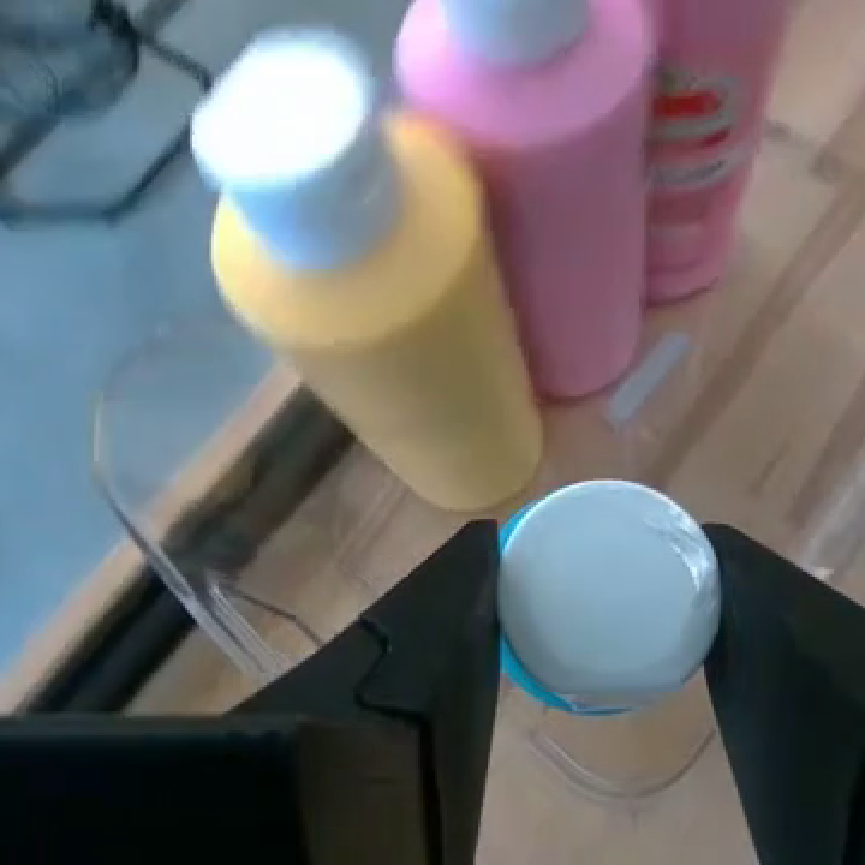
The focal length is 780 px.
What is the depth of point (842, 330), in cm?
26.4
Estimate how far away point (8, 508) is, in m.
1.23
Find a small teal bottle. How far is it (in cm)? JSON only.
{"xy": [604, 597], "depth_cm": 8.7}
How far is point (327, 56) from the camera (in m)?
0.11
